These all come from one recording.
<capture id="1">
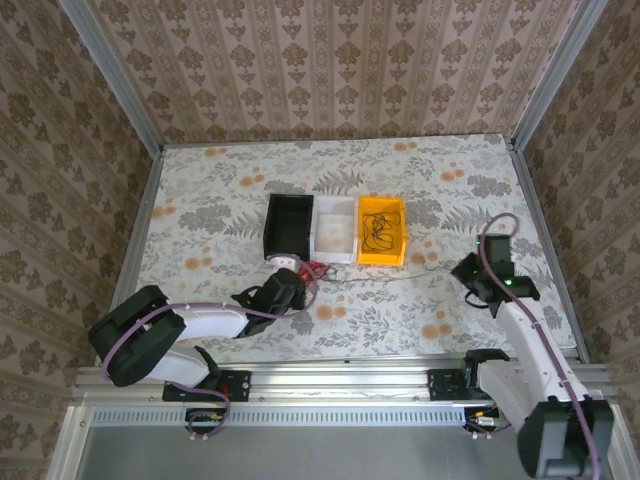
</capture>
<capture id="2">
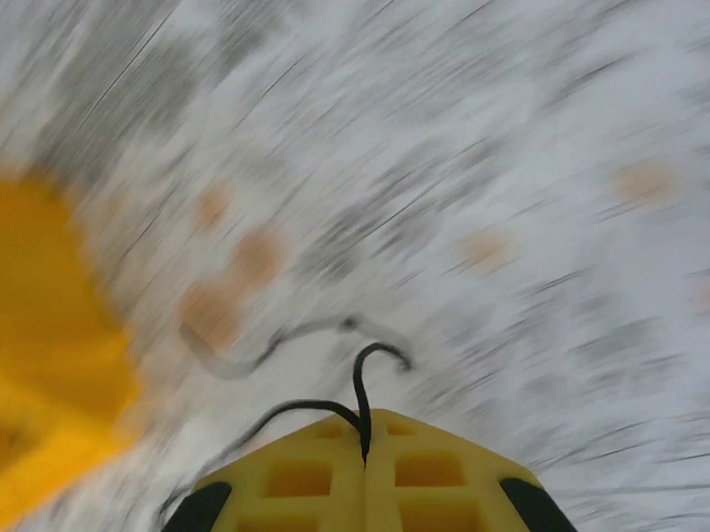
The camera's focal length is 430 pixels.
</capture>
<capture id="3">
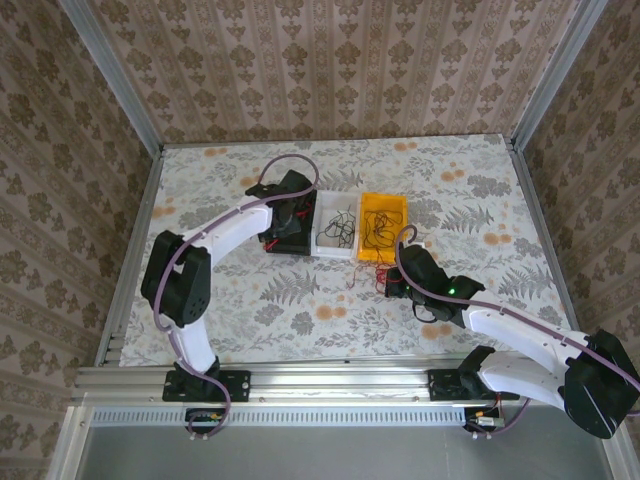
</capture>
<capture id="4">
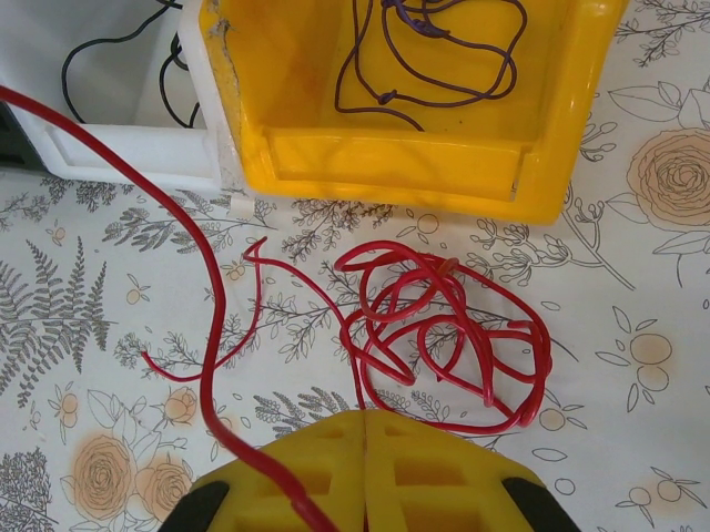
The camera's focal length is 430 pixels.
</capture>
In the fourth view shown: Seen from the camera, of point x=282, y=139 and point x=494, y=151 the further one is point x=282, y=139.
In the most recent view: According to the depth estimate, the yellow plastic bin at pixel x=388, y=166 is 15 cm from the camera.
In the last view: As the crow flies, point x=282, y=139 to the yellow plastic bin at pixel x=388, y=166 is 4 cm.
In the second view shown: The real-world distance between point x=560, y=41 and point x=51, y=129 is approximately 29 cm.
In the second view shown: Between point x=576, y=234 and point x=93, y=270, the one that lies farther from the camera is point x=93, y=270.
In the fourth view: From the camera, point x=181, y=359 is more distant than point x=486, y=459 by 14 cm.
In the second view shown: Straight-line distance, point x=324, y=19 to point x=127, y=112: 13 cm.
